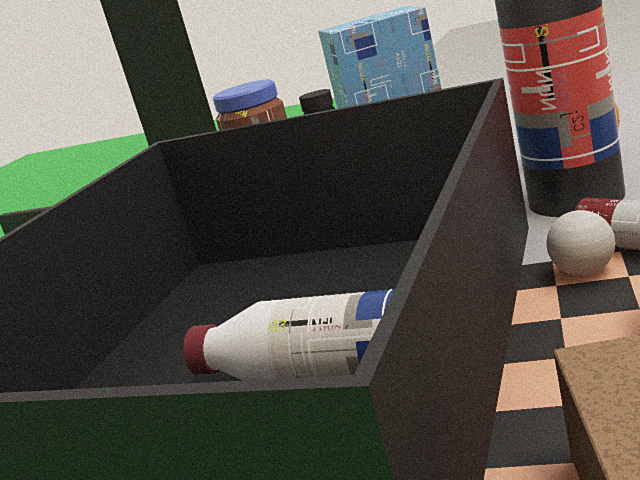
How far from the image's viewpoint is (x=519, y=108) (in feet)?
1.993

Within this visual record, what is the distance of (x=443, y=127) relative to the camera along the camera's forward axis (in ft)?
1.957

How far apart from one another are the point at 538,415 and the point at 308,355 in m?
0.125

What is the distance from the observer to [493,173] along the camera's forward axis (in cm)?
48.3

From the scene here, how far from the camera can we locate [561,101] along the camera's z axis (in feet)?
1.907

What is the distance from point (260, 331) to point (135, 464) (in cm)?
18.1

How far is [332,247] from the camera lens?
668mm

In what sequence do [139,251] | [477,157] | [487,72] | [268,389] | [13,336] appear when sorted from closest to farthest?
[268,389], [477,157], [13,336], [139,251], [487,72]

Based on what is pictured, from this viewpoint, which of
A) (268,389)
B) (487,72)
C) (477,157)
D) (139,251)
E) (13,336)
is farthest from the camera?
(487,72)

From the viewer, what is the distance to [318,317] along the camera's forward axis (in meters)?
0.437

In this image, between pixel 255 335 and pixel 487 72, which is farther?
pixel 487 72

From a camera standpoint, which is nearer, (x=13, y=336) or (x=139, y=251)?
(x=13, y=336)

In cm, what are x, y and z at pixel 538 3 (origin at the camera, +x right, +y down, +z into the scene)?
(15.5, -16.8, 55.9)

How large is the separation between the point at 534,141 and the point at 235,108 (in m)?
0.249

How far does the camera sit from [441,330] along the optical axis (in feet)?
1.039

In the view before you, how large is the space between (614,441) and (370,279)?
0.326 m

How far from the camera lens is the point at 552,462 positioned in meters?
0.358

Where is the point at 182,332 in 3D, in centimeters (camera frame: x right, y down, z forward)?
(-10.3, 6.9, 58.7)

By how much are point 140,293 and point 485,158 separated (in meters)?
0.306

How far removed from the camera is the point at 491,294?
1.412 ft

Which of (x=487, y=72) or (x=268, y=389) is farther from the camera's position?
(x=487, y=72)

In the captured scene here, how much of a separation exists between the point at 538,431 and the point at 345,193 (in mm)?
305

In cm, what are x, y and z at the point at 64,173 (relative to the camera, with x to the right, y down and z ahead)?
(-167.5, -43.6, 515.7)
